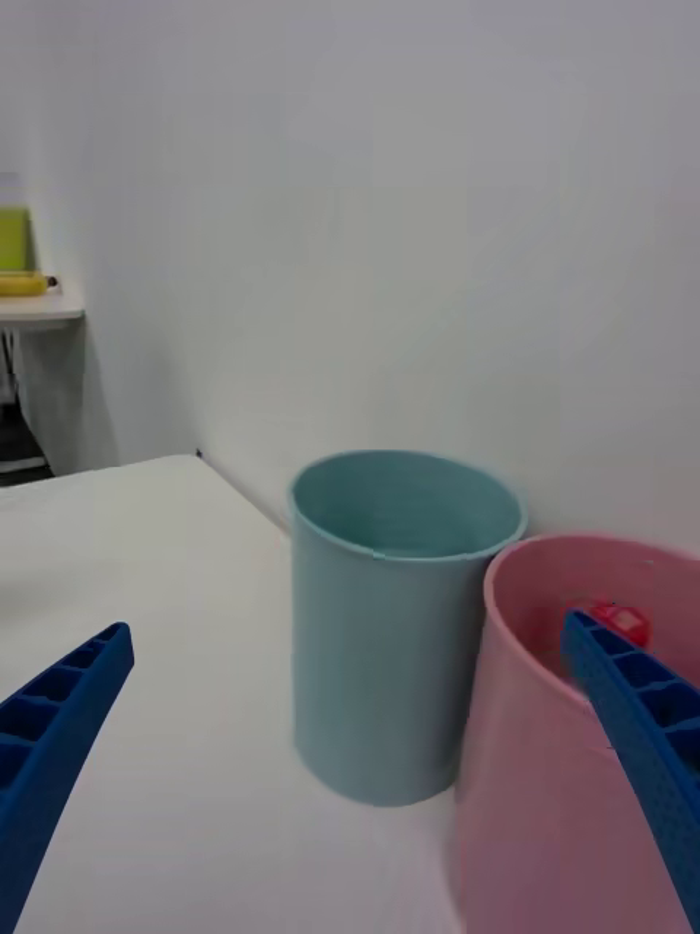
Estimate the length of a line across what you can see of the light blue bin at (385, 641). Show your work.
Actual size ≈ 26.6 cm
Opposite edges: (329, 787), (423, 454)
Apparent size = sqrt((423 - 329)^2 + (787 - 454)^2) = 346 px
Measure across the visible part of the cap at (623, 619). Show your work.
Actual size ≈ 3.2 cm
Opposite edges: (597, 604), (649, 635)
Apparent size = sqrt((649 - 597)^2 + (635 - 604)^2) = 61 px
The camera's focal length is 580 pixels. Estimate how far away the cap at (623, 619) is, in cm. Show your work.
Depth = focal length * actual size / apparent size = 580 * 3.2 / 61 = 30.4 cm
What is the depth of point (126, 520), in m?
0.768
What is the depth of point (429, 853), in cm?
39.1
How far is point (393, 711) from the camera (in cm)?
38.0
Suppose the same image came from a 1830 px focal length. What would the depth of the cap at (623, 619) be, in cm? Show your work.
Depth = focal length * actual size / apparent size = 1830 * 3.2 / 61 = 96.0 cm
